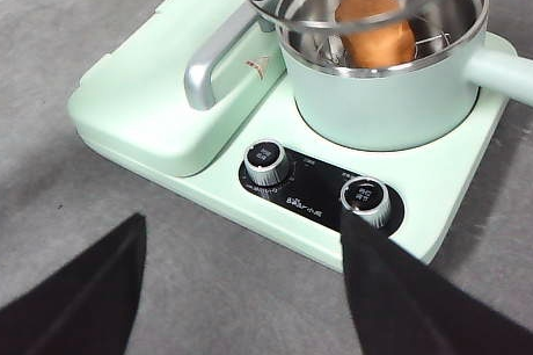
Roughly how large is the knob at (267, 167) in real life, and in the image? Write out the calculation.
Physical size ~ 3.5 cm
Opposite edges: (267, 140), (267, 186)
Apparent size = 186 - 140 = 46 px
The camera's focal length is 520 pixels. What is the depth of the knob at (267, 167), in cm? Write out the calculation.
Depth = focal length * physical size / apparent size = 520 * 3.5 / 46 = 39.6 cm
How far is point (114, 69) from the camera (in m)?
0.514
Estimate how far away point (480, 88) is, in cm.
41.7
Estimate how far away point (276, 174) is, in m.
0.396
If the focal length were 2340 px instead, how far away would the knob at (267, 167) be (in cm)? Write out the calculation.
Depth = focal length * physical size / apparent size = 2340 * 3.5 / 46 = 178.0 cm
